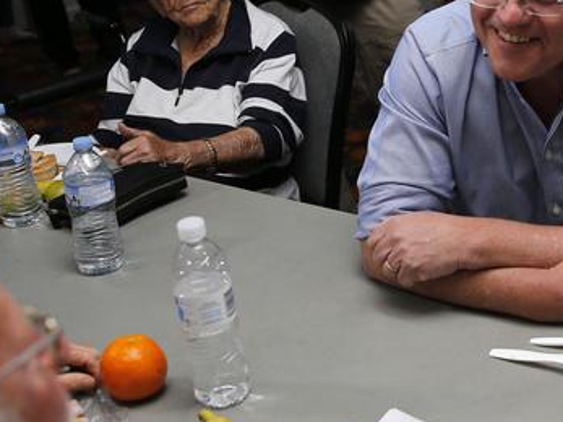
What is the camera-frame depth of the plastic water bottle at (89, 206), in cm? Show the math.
Edges: (83, 136), (99, 275)
True size across the view ≈ 25.9 cm
Size in the image = √((99 − 83)² + (275 − 136)²) = 140 px
Focal length ≈ 1030 px
Depth = focal length × true size / size in the image = 1030 × 25.9 / 140 = 190.6 cm
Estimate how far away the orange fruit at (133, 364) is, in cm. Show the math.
Edges: (132, 333), (132, 404)
True size across the view ≈ 10.0 cm
Size in the image = 404 − 333 = 71 px
Depth = focal length × true size / size in the image = 1030 × 10.0 / 71 = 145.1 cm
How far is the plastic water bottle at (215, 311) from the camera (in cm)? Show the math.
Edges: (190, 215), (225, 409)
True size across the view ≈ 27.8 cm
Size in the image = √((225 − 190)² + (409 − 215)²) = 197 px
Depth = focal length × true size / size in the image = 1030 × 27.8 / 197 = 145.4 cm
